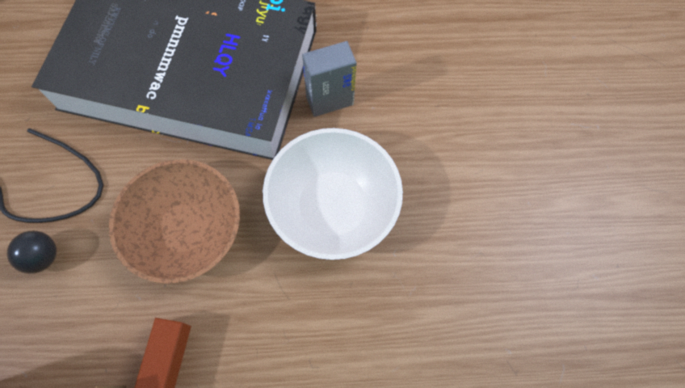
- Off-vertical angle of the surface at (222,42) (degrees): 90
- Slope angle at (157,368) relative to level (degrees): 0
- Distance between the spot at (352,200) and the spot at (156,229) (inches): 5.4
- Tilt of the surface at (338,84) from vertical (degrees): 0
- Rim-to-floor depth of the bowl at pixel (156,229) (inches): 0.8
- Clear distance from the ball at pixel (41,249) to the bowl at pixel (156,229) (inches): 1.6
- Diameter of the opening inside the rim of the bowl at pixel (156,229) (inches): 3.1
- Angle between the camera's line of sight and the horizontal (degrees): 70
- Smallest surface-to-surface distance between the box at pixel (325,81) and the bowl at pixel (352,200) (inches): 1.0
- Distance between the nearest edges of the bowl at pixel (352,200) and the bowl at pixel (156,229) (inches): 0.7
